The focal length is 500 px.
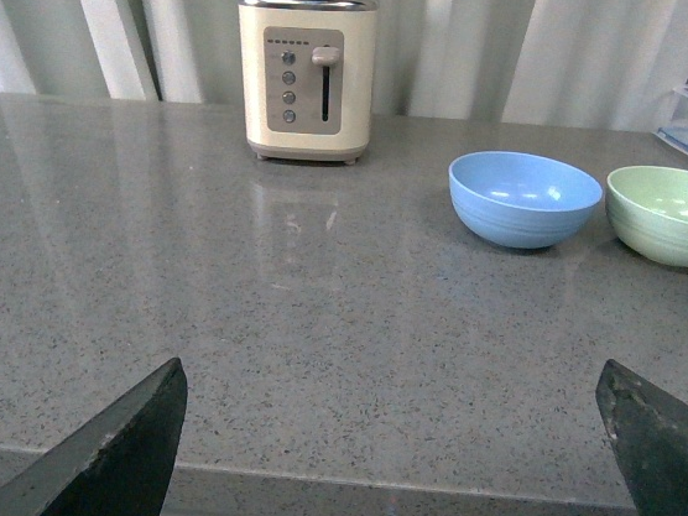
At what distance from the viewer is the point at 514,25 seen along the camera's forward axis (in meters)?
0.751

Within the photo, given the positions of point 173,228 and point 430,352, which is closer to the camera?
point 430,352

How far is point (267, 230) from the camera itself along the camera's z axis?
0.457m

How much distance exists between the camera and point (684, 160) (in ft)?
2.265

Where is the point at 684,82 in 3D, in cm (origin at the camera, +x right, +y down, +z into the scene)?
(52.1, -26.8, 75.8)

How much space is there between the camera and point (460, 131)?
768 mm

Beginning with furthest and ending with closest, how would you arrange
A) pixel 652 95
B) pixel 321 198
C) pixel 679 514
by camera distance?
pixel 652 95 → pixel 321 198 → pixel 679 514

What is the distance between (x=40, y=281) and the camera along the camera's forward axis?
1.229ft

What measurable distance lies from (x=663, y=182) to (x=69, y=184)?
61.3 cm

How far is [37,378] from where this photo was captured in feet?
0.939

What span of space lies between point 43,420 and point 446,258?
31.1 centimetres

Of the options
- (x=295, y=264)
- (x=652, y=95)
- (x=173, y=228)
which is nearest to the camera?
(x=295, y=264)

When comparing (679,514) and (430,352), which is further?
(430,352)

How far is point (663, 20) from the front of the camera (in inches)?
27.98

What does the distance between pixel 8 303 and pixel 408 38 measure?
2.138 ft

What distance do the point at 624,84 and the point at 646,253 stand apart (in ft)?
1.585

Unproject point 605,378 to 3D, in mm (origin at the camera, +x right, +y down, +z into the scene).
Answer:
(53, 24, 99)

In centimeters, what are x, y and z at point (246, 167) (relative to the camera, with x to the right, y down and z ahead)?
(-11.6, -10.8, 59.5)

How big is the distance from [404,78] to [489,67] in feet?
0.442

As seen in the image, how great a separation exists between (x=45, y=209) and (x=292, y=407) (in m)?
0.361

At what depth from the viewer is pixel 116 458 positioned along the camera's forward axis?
7.2cm

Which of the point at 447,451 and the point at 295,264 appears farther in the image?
the point at 295,264

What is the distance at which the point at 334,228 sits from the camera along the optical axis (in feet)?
1.531
